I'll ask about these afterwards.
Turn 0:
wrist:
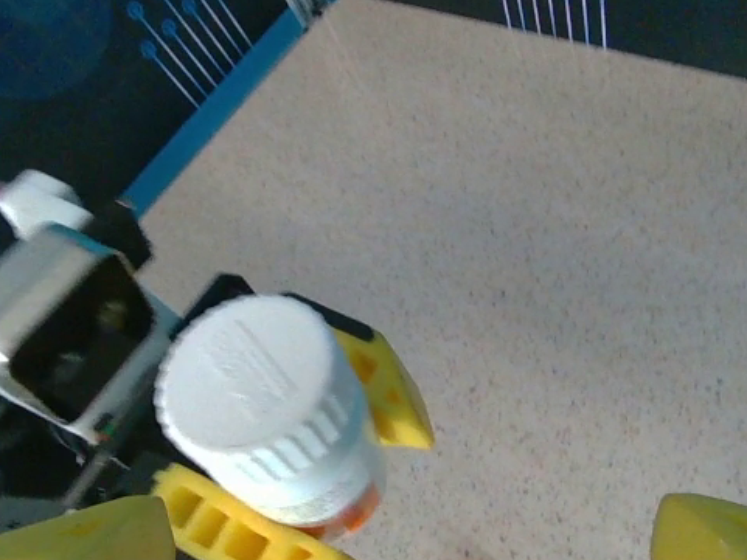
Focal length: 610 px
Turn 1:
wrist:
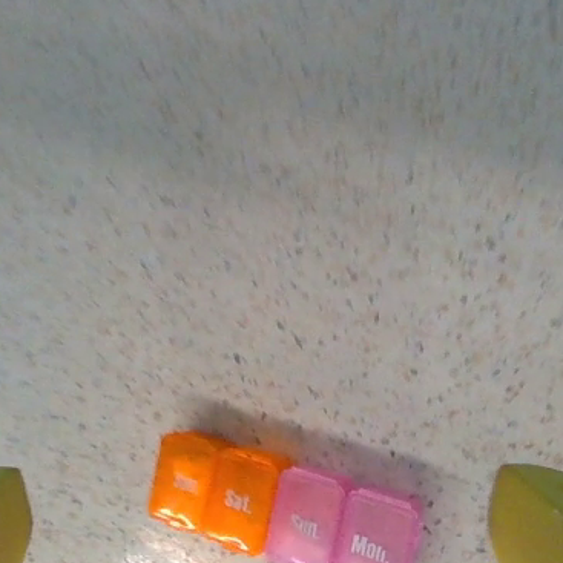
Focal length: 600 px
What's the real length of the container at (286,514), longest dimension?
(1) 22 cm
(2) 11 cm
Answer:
2
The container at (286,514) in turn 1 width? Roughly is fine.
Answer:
4 cm
